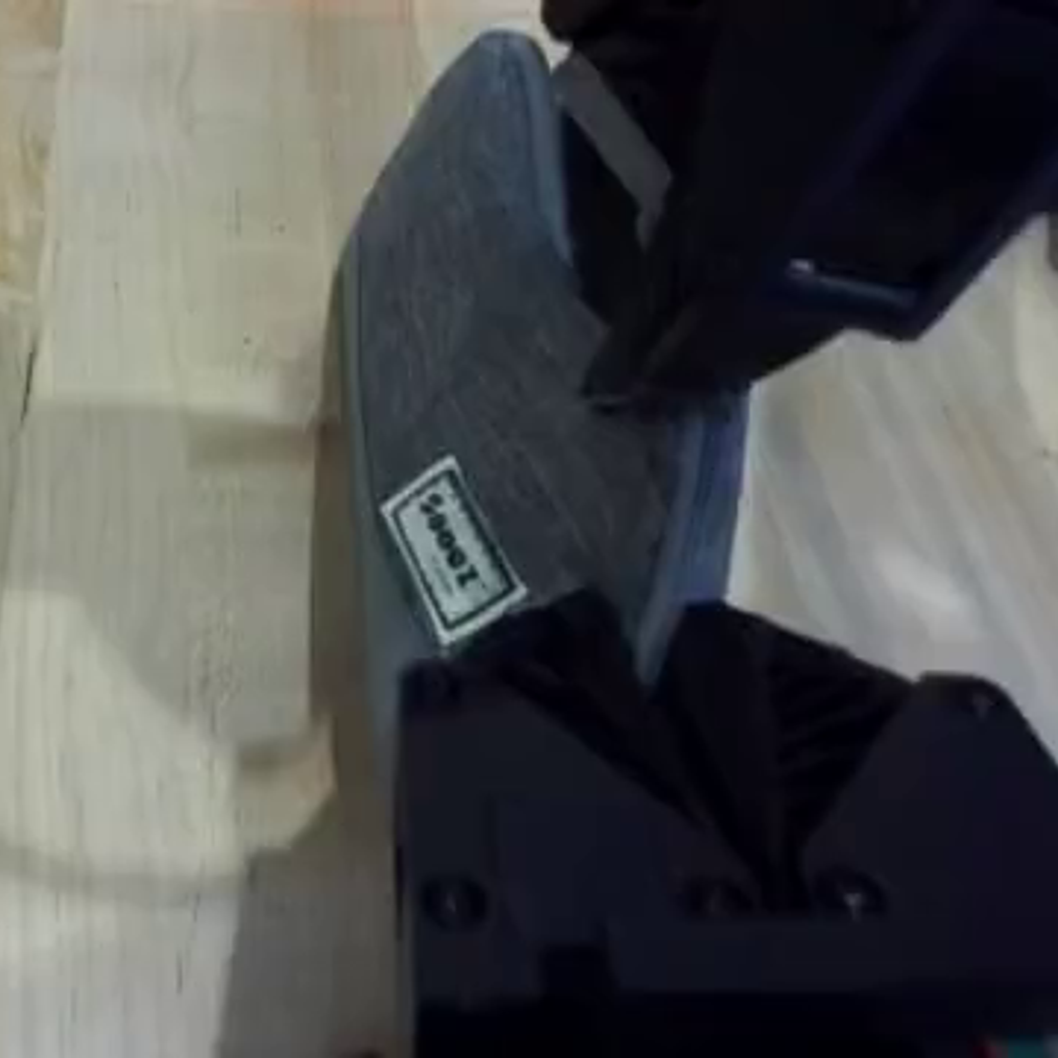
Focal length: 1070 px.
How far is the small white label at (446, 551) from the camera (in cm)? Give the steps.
Actual size ≈ 1.7 cm
Endpoints: (409, 572), (486, 530)
Apparent size = sqrt((486 - 409)^2 + (572 - 530)^2) = 88 px
Distance from the camera = focal length * actual size / apparent size = 1070 * 1.7 / 88 = 20.7 cm
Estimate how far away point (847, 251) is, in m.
0.138
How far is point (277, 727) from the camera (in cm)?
26.2
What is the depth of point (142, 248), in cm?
33.9
